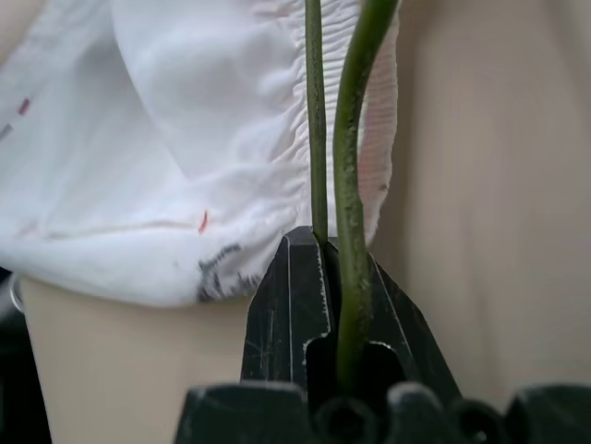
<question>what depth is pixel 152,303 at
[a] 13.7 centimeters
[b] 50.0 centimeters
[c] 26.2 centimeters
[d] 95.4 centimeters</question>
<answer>a</answer>
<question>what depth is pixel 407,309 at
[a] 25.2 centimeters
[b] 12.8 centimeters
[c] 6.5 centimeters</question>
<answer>c</answer>
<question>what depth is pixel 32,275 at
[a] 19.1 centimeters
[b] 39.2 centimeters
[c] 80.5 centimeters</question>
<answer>a</answer>
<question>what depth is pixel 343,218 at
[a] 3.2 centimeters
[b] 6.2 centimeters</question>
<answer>b</answer>
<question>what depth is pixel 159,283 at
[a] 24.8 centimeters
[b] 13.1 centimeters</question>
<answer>b</answer>
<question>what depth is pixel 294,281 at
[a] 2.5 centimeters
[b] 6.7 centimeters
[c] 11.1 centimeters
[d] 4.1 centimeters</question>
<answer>b</answer>
